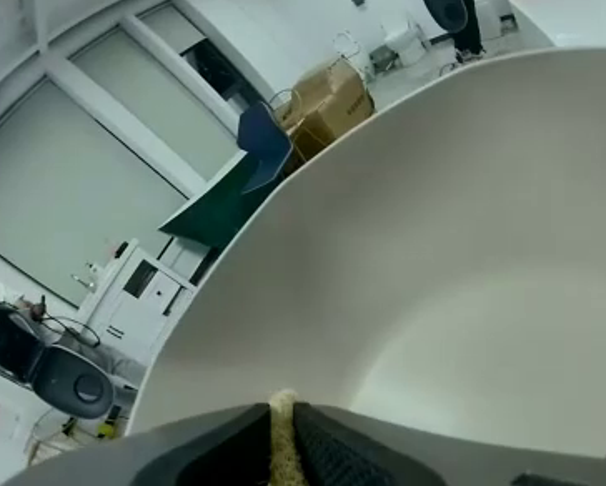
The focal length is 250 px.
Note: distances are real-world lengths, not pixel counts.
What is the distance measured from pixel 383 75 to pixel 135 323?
396.0 cm

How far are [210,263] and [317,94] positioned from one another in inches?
76.78

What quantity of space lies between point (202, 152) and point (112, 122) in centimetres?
96.6

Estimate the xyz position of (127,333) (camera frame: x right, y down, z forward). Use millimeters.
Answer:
(-1296, 640, 1516)

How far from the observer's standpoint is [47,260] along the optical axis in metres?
1.533

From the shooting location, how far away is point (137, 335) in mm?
1567

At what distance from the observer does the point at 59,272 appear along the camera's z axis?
1.594 metres

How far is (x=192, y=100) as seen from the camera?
2.551 meters

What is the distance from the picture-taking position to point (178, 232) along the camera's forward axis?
1.935 meters

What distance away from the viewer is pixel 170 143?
2373 millimetres

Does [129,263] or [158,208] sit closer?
[129,263]

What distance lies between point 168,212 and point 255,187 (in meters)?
1.168

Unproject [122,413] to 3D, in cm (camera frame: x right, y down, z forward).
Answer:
(-161.8, 149.6, 159.7)

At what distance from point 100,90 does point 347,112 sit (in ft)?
7.527

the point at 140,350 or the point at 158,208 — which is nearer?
the point at 140,350

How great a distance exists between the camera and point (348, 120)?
2.248 metres

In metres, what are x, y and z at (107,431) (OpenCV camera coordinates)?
(-1.788, 1.688, 1.500)

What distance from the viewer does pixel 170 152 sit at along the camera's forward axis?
2.284 meters

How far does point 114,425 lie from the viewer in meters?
1.561

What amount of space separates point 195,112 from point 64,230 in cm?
182.8
